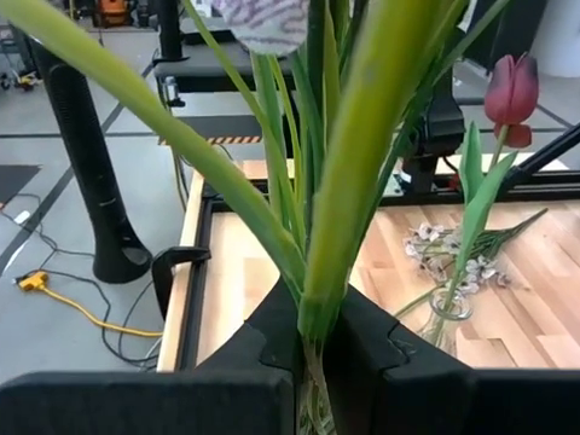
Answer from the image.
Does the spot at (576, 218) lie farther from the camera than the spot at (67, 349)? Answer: no
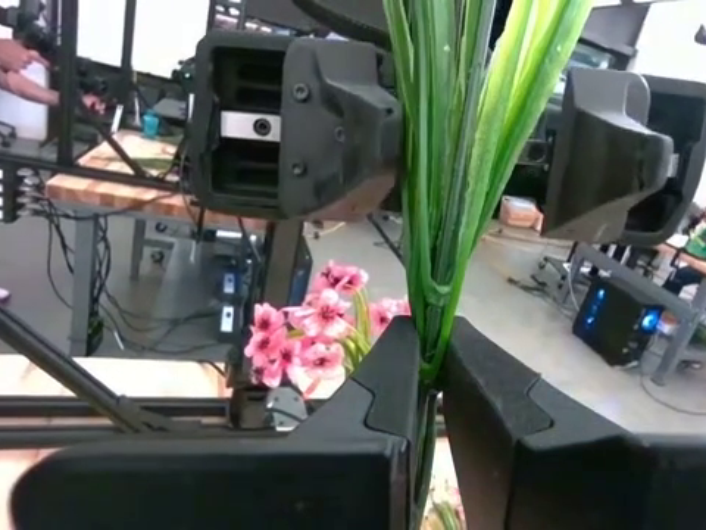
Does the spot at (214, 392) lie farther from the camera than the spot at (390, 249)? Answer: no
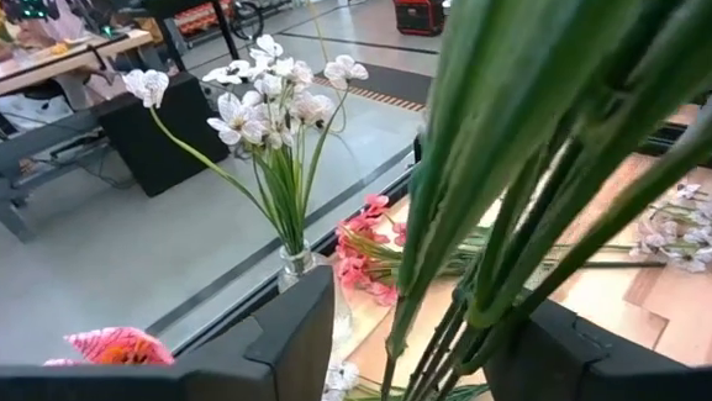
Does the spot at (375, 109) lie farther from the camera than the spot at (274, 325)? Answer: yes
